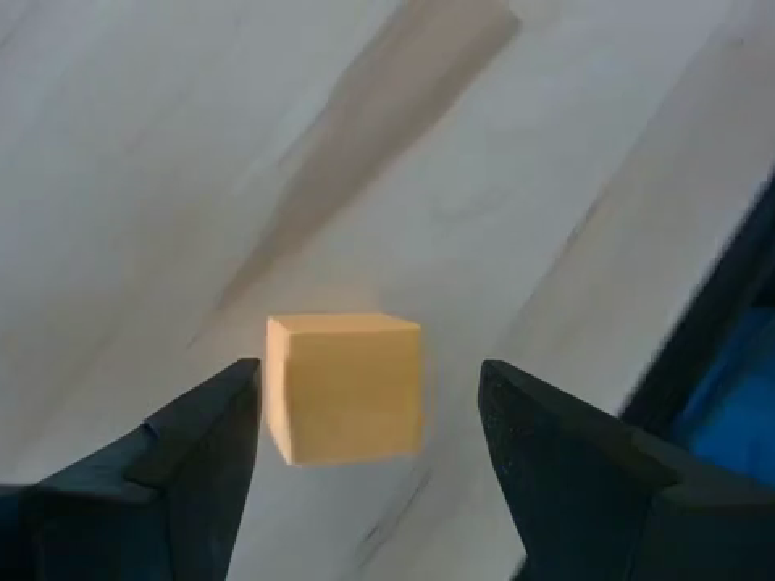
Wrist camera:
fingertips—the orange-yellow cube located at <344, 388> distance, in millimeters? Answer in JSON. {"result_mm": 7}
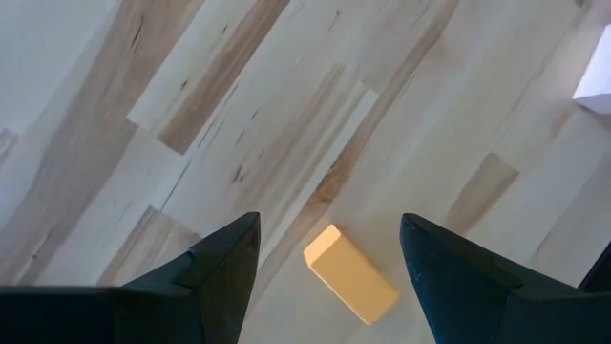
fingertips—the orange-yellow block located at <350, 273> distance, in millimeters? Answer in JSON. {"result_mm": 97}
